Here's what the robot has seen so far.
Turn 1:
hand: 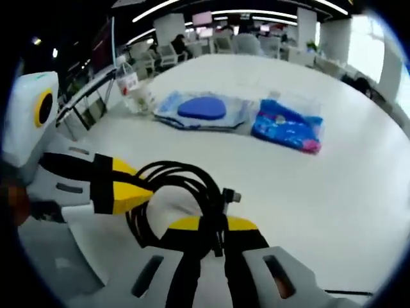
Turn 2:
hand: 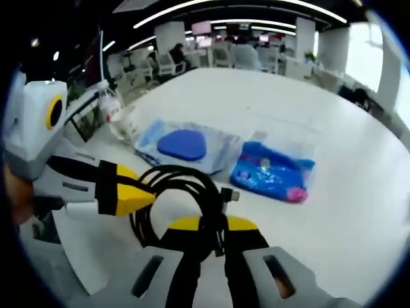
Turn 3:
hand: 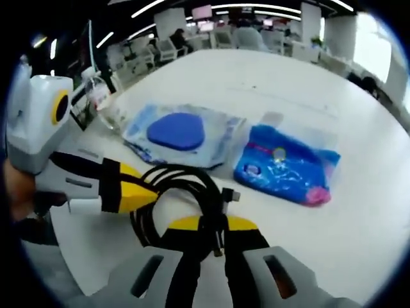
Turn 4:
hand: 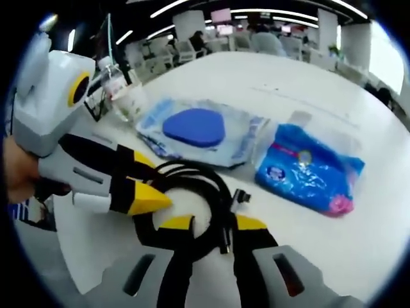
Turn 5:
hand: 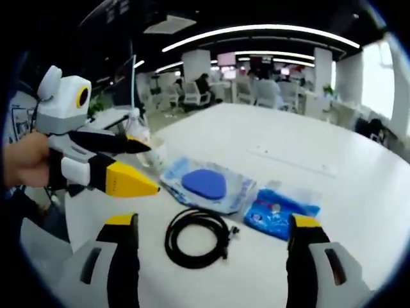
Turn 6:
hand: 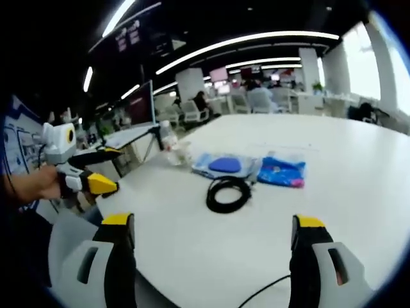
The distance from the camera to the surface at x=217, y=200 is 32 cm.
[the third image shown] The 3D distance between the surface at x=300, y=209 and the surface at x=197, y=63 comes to 63 cm.
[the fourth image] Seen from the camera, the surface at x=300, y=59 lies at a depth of 168 cm.
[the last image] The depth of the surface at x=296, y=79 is 408 cm.
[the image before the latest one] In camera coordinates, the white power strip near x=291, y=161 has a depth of 36 cm.
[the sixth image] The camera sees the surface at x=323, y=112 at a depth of 303 cm.
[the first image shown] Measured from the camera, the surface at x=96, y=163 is 10 cm away.
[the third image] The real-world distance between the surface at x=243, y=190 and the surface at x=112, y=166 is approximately 15 cm.
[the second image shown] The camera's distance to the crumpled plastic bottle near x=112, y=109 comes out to 26 cm.
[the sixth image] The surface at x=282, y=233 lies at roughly 20 cm from the camera.
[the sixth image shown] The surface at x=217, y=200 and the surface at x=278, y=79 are 602 cm apart.
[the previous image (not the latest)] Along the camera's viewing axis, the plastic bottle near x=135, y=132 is 33 cm out.
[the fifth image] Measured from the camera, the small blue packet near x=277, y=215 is 21 cm away.
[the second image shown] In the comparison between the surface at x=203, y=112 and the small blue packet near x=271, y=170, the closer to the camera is the small blue packet near x=271, y=170.
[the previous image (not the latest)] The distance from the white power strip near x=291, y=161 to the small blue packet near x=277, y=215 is 22 cm.
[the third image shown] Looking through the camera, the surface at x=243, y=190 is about 16 cm away.
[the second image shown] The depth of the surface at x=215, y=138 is 27 cm.
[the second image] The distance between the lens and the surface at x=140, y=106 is 48 cm.
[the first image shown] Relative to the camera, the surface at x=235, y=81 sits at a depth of 40 cm.
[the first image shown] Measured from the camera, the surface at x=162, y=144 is 24 cm away.
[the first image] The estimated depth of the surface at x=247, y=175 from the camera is 18 cm.
